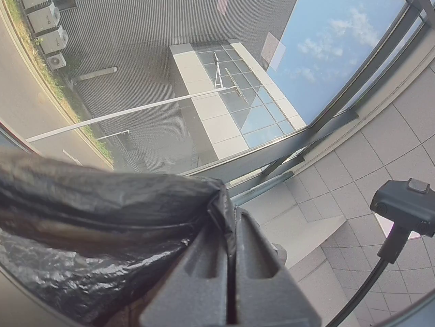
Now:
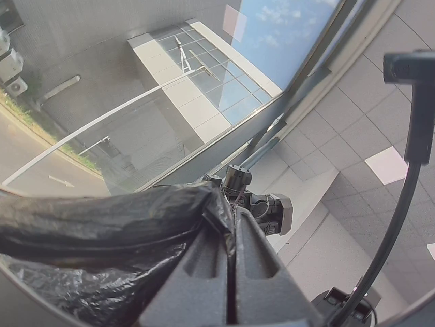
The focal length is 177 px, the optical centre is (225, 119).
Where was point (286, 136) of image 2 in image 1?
[301, 172]
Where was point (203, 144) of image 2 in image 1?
[217, 160]
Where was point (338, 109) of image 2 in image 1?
[358, 155]
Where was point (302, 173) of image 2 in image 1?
[308, 213]
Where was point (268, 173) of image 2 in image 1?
[275, 205]
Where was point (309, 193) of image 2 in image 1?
[310, 235]
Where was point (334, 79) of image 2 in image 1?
[360, 125]
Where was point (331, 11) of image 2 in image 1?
[367, 55]
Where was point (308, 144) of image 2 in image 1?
[321, 185]
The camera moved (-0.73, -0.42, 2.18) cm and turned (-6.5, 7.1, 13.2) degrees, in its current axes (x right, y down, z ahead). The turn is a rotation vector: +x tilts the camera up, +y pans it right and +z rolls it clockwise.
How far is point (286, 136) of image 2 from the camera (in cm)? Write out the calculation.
Same point in image 1: (301, 172)
Lens distortion: too large to triangulate
Estimated depth ≈ 360.5 cm
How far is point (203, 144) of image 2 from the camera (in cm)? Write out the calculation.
Same point in image 1: (217, 160)
Lens distortion: small
Corrected for the turn = (217, 160) rotated by (6.5, -7.1, -13.2) degrees = (203, 143)
Parallax in y = 143 − 144 = -1 px, too small to triangulate
Estimated depth ≈ 132.9 cm
